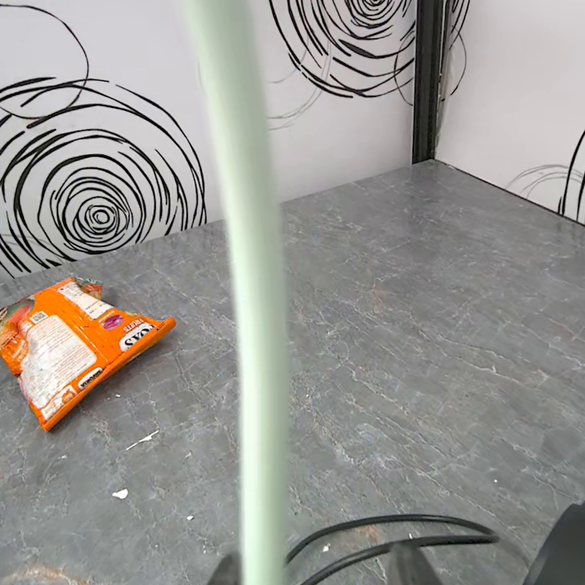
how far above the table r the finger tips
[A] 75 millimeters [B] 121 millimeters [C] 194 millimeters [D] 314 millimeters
[C] 194 millimeters

